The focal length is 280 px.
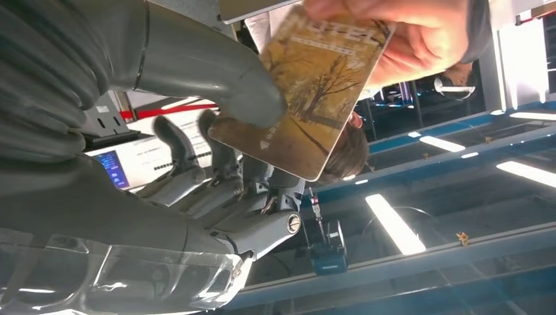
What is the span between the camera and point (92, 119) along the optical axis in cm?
121.5

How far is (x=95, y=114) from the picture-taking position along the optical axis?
1241 mm

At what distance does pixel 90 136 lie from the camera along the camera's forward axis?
1163 millimetres
